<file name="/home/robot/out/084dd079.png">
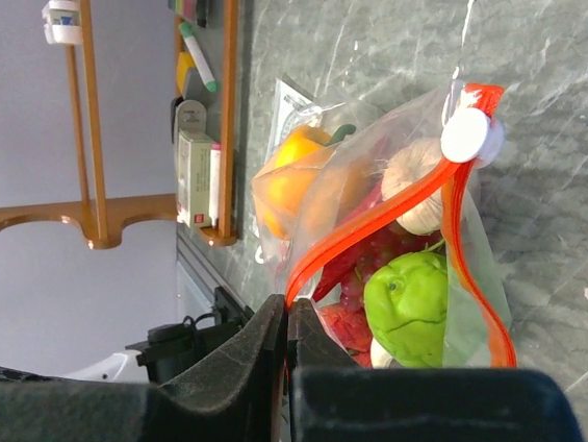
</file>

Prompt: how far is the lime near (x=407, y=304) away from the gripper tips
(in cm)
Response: 10.4

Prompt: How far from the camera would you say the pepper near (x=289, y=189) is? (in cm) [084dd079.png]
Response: 28.6

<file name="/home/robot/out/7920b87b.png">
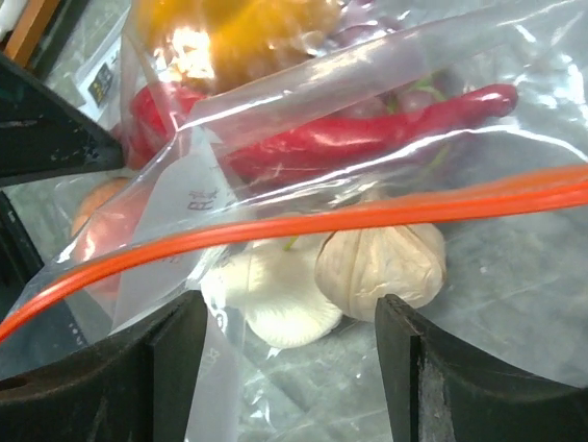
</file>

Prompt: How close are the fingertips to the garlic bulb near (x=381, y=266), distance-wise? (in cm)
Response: 4.4

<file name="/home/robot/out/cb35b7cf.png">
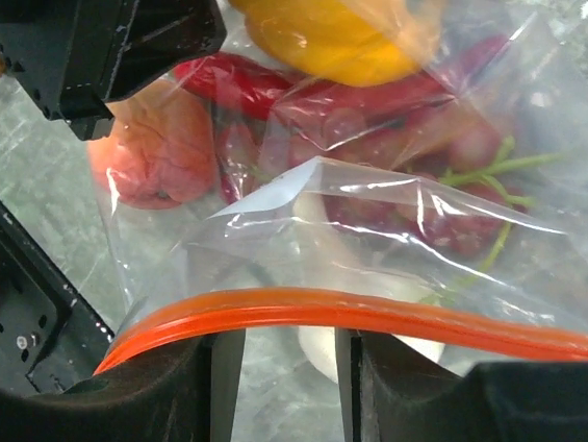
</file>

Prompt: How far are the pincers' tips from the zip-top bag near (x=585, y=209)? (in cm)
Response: 12.9

